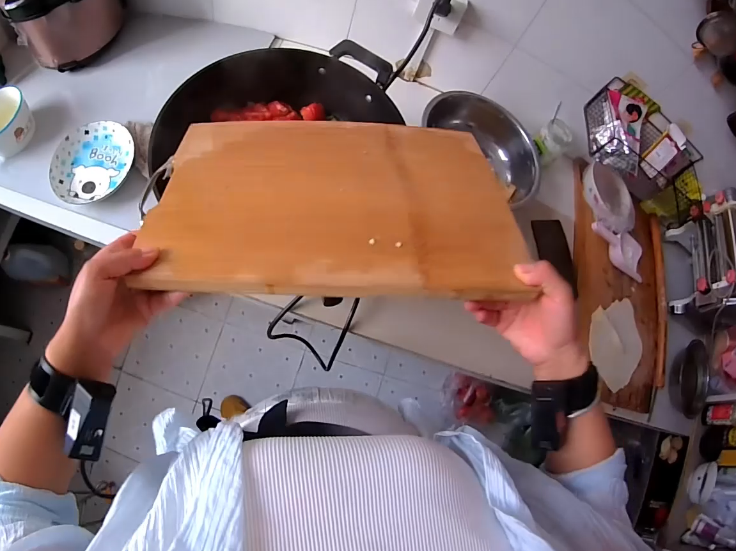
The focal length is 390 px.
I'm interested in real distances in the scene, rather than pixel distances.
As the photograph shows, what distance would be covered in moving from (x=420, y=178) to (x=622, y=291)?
71.9 cm

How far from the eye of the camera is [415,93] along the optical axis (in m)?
0.84

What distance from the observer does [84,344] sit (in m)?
0.24

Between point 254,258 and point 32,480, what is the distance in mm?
273

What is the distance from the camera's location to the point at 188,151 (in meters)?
0.39

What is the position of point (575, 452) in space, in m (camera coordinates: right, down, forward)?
(0.213, 0.167, 0.319)

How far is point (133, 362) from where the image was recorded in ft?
3.71

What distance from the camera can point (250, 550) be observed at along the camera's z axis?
171mm

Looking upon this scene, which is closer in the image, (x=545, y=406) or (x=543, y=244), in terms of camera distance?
(x=545, y=406)

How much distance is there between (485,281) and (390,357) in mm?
1082

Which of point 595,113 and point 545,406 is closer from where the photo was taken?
point 545,406

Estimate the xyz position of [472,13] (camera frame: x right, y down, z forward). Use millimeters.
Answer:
(227, -488, 608)

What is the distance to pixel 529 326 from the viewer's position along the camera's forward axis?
1.170 ft

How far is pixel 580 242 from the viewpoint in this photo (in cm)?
82.3

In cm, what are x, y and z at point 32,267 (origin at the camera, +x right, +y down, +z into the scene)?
(-109.5, -3.2, 95.0)

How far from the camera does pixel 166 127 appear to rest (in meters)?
0.43

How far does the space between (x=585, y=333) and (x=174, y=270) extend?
31.62 inches

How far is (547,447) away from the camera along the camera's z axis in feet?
1.03

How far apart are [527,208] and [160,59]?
2.979ft

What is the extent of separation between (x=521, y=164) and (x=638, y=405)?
2.046ft

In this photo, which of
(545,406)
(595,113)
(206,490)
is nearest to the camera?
(206,490)

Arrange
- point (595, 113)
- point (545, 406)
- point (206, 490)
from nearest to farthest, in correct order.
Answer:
point (206, 490) < point (545, 406) < point (595, 113)

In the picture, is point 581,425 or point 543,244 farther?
point 543,244
